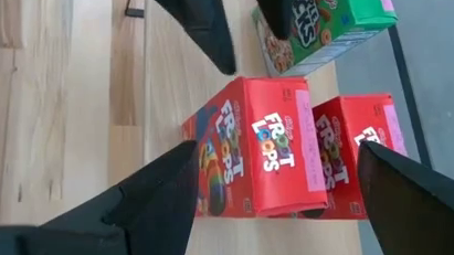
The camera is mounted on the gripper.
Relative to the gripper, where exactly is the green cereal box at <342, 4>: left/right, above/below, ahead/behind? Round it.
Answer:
6 cm right, 3 cm up, 16 cm forward
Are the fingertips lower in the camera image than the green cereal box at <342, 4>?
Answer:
yes
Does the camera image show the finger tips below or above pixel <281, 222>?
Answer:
above
